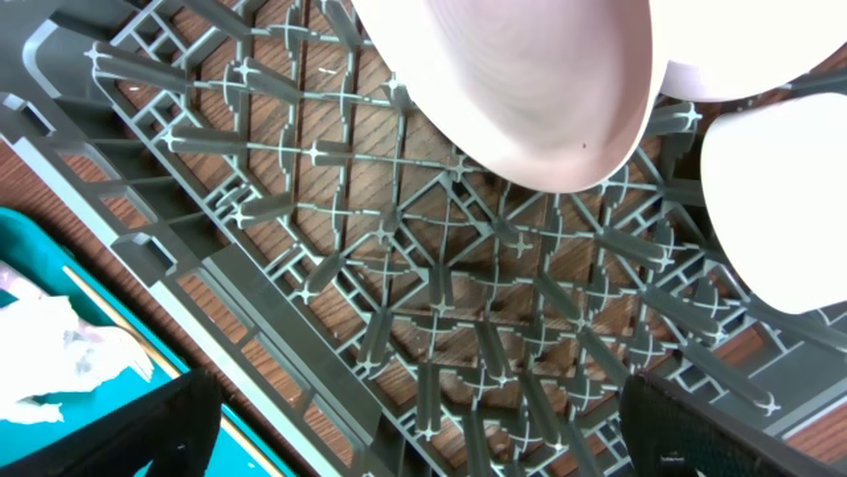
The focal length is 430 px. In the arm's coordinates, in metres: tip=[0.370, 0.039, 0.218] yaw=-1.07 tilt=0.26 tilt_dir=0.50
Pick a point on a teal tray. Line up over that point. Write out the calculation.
Teal tray: pixel (33, 253)
Spot straight below the gripper: (421, 236)
Error right in the image ≈ -0.294 m
Error up in the image ≈ -0.019 m
Image right, in the arm's axes = (cos(yaw), sin(yaw)) = (cos(-1.07), sin(-1.07)) = (0.480, -0.877)
Image up, in the arm's axes = (-sin(yaw), cos(yaw)) = (0.877, 0.480)
Move = error right × image right + error up × image up = -0.294 × (0.480, -0.877) + (-0.019) × (0.877, 0.480) = (-0.158, 0.249) m
Goal = tip + move = (0.370, 0.039) + (-0.158, 0.249) = (0.212, 0.288) m
Distance to move = √((-0.158)² + 0.249²) = 0.295 m
Lined up before moving (within 0.02 m)? 0.295 ≥ 0.02, so no
